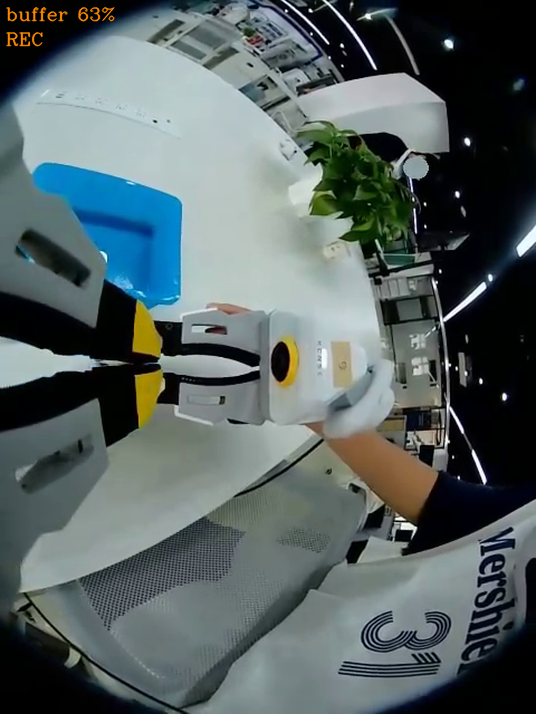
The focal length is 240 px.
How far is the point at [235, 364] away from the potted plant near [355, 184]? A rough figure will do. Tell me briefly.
Looks like 19 inches.
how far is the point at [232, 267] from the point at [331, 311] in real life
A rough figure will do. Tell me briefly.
Estimated: 17 inches.
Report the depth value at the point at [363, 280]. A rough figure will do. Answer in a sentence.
Its depth is about 52 inches.
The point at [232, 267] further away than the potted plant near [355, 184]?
no
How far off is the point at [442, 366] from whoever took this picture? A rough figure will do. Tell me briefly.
Approximately 191 inches.
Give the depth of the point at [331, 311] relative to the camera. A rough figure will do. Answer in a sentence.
I'd say 27 inches.
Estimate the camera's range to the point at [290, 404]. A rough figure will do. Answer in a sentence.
It's about 5 inches away.
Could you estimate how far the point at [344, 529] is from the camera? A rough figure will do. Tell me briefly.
Somewhere near 11 inches.
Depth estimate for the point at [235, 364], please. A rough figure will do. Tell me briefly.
Estimated at 13 inches.
